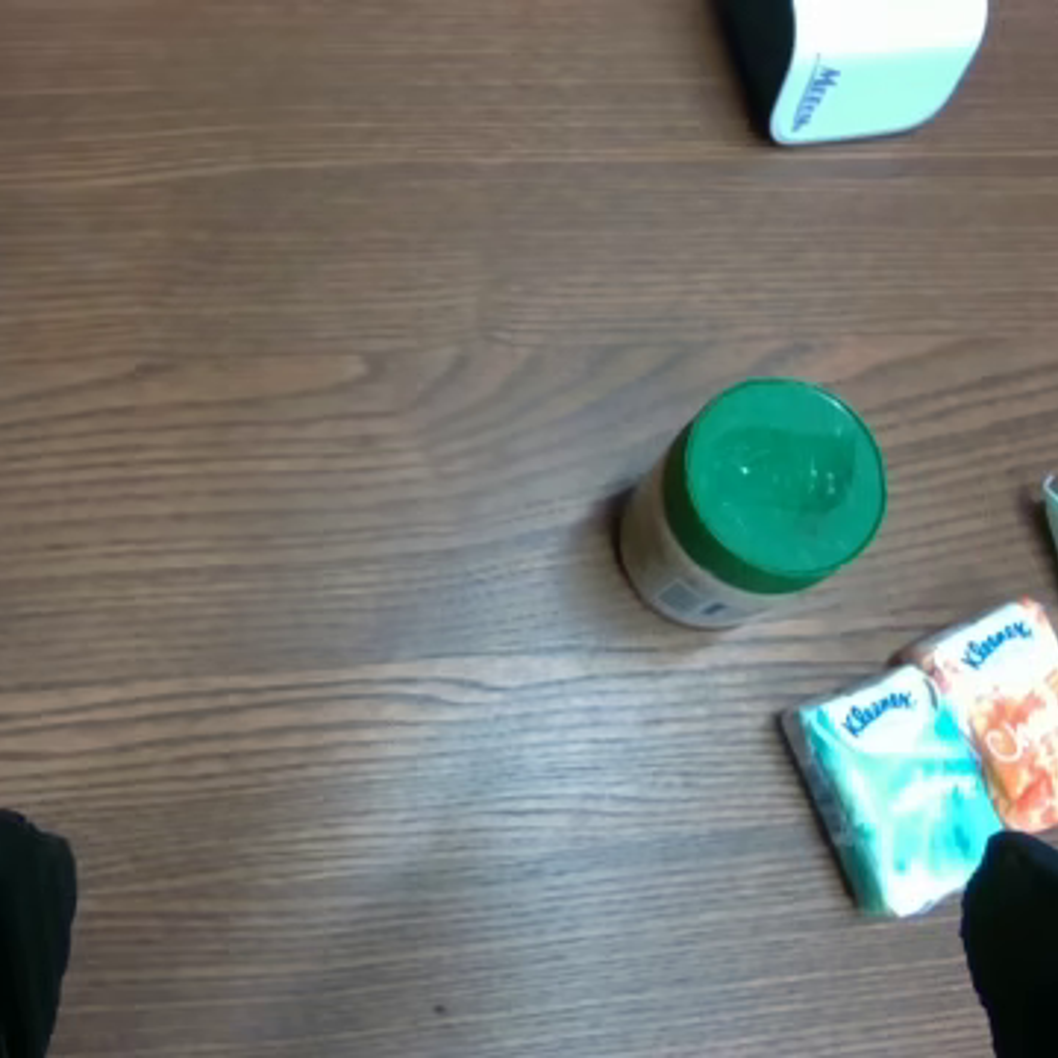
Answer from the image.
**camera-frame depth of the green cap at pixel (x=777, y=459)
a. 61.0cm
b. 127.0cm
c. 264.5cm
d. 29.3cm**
d.

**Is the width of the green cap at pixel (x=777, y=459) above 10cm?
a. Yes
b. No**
b.

